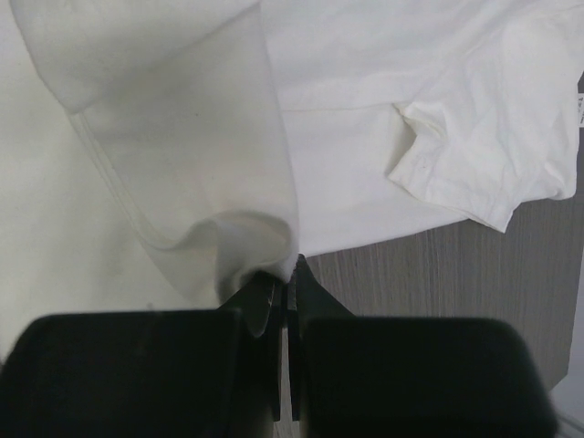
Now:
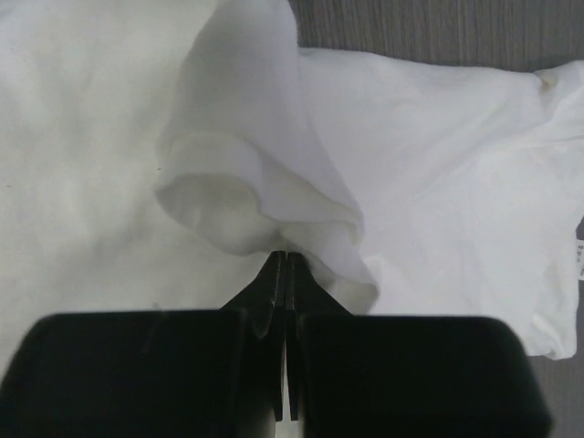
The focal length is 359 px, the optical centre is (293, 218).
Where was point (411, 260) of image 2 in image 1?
[468, 93]
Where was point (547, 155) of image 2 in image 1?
[561, 20]
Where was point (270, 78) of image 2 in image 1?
out of view
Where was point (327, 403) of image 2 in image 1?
on the gripper
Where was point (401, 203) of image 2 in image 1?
[467, 38]
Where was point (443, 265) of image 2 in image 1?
[488, 103]
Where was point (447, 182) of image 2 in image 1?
[495, 29]
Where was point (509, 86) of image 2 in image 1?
out of view
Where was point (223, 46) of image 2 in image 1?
out of view
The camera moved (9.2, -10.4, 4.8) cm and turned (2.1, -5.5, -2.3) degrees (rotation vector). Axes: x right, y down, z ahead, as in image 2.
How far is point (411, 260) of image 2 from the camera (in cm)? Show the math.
In image 1: (468, 93)
Lens distortion: small
Without the rotation = (468, 93) rotated by (-2.1, 5.5, 2.3) degrees = (515, 109)
Shift in y = 109 - 260 = -151 px
Pixels from centre = 109 - 218 = -109 px
Depth = (focal length * move down - pixels from centre * move ahead) / shift = (359 * (-10.4) - (-109) * 4.8) / (-151) = (-3733.6 - (-523.2)) / (-151) = -3210.4 / (-151) = 21.3 cm
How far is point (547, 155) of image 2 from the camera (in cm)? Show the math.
In image 1: (561, 20)
Lens distortion: small
Without the rotation = (561, 20) rotated by (-2.1, 5.5, 2.3) degrees = (621, 34)
Shift in y = 34 - 155 = -121 px
Pixels from centre = 34 - 218 = -184 px
Depth = (focal length * move down - pixels from centre * move ahead) / shift = (359 * (-10.4) - (-184) * 4.8) / (-121) = (-3733.6 - (-883.2)) / (-121) = -2850.4 / (-121) = 23.6 cm
